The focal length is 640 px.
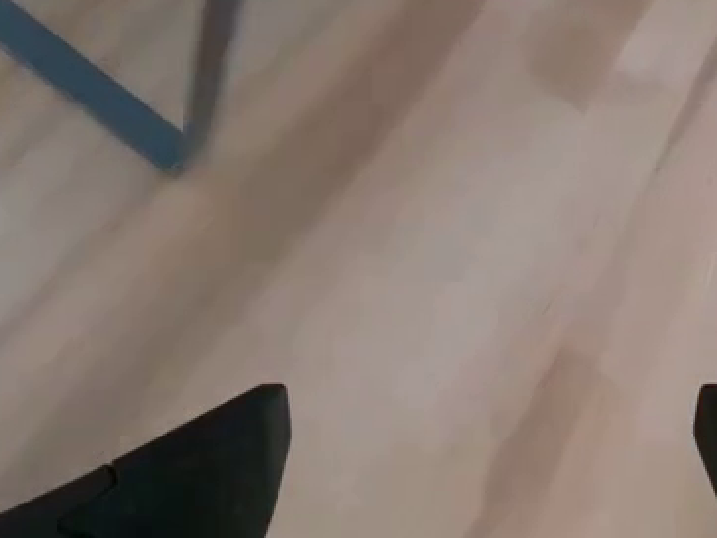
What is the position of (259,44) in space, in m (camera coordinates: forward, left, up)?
(0.259, 0.037, 0.087)

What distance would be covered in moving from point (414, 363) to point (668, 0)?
10.20 inches

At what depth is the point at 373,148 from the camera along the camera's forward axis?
0.260 metres

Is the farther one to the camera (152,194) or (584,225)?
(584,225)

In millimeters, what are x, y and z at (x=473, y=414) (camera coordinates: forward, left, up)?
(240, -45, -56)

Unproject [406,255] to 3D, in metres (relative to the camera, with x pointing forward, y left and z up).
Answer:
(0.251, -0.020, 0.005)

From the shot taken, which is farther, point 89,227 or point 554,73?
point 554,73

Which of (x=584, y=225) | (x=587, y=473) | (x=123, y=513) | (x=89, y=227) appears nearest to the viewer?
(x=123, y=513)

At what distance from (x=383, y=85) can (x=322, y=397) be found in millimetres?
131

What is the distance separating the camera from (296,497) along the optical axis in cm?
21.4

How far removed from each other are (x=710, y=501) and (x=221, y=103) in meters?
0.263

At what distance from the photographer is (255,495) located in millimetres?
93

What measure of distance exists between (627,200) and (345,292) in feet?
0.488

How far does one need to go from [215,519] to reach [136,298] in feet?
0.491

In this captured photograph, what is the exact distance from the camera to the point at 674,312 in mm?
283

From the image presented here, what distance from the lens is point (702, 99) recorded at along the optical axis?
0.328 m

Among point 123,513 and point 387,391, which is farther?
point 387,391

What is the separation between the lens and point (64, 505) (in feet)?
0.223

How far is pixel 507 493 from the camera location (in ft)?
0.769

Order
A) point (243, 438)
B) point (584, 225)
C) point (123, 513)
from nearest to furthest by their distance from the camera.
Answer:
point (123, 513)
point (243, 438)
point (584, 225)

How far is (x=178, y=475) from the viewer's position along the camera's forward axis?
0.074 m

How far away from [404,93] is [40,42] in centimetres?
13.2

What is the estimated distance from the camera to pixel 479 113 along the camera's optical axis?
28.1cm
